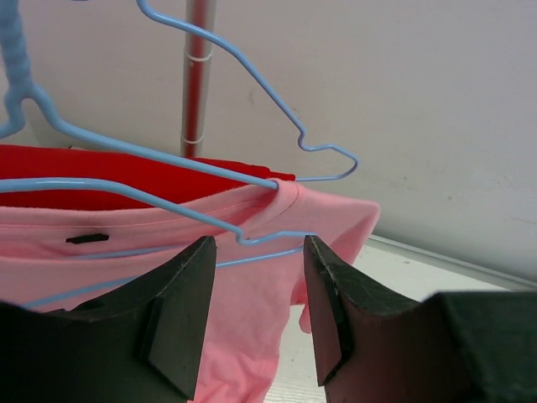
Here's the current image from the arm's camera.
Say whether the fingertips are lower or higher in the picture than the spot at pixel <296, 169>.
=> Lower.
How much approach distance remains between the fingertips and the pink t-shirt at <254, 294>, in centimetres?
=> 4.6 cm.
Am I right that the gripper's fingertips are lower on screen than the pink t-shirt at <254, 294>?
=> No.
